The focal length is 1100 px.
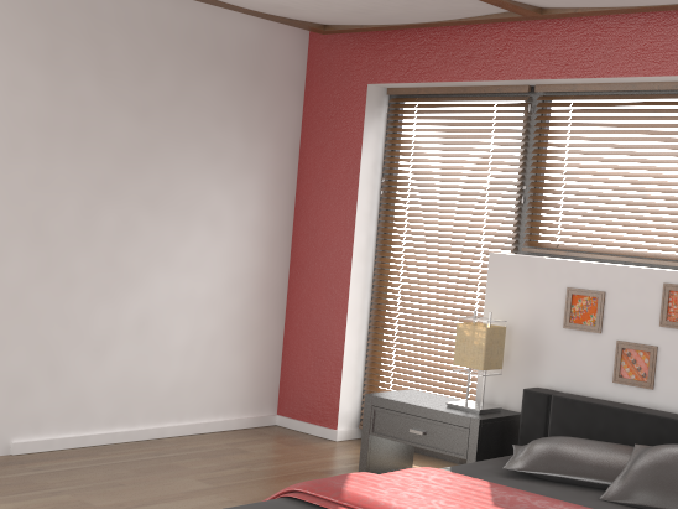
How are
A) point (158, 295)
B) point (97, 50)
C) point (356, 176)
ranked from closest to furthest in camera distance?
point (97, 50), point (158, 295), point (356, 176)

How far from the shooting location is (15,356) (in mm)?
5348

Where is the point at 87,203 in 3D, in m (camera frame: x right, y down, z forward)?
(-1.30, -0.26, 5.60)

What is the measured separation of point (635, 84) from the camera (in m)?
5.50

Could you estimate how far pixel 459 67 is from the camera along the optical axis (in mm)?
5998

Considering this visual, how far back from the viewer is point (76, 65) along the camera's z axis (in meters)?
5.47

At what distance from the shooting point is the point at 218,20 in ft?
20.2

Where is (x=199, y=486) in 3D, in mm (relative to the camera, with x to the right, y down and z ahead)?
(-656, 1089, 5126)

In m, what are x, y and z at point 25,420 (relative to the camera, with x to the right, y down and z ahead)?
(-1.57, 0.83, 5.42)

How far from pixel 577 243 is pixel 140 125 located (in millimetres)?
2365

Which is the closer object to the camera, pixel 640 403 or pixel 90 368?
pixel 640 403

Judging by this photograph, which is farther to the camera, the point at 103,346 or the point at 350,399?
the point at 350,399

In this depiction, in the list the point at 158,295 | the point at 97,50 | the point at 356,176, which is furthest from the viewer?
the point at 356,176

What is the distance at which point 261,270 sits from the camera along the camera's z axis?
6.60 metres

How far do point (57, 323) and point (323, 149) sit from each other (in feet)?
6.55

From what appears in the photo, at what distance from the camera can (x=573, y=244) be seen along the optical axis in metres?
5.78

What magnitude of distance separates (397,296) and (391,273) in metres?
0.14

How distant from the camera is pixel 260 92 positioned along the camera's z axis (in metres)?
6.46

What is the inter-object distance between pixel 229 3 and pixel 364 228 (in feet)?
5.24

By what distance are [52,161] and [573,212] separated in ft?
8.74

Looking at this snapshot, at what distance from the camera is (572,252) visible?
5750 millimetres

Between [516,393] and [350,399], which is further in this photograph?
[350,399]

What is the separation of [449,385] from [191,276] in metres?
1.58
